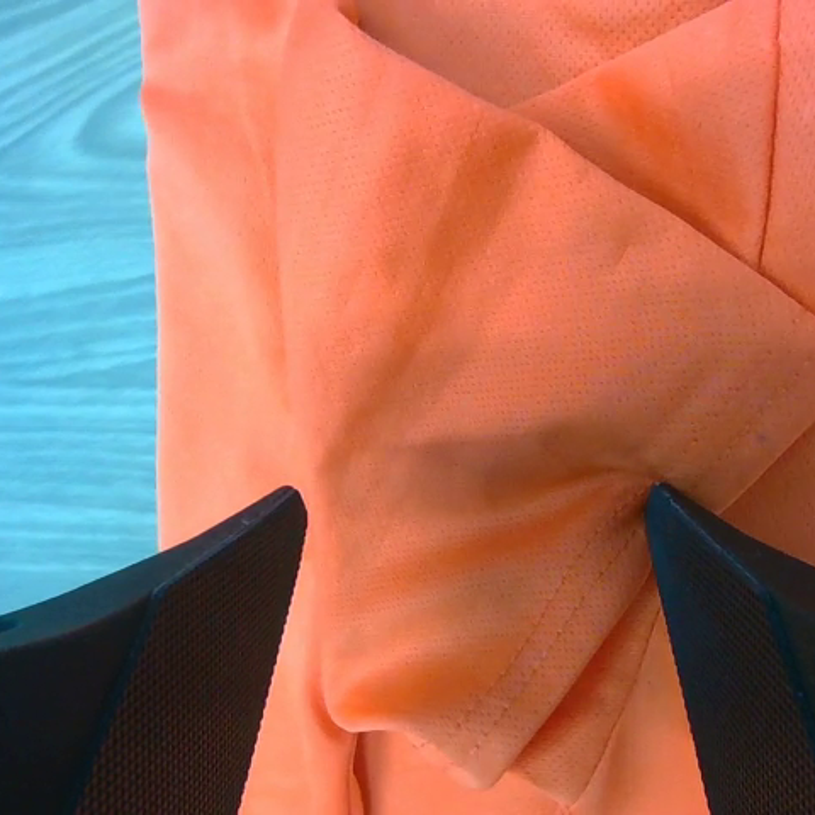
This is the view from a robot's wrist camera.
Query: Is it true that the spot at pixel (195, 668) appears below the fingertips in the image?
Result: Yes.
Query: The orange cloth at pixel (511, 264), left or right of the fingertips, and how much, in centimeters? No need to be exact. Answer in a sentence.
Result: The left/right displacement of the orange cloth at pixel (511, 264) relative to the tool tip is 1 cm right.
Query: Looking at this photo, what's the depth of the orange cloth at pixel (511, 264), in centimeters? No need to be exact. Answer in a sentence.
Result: From the look of it, the orange cloth at pixel (511, 264) is 14 cm from the camera.
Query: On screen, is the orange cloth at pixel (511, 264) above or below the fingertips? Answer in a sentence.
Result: The orange cloth at pixel (511, 264) appears above the fingertips in the image.
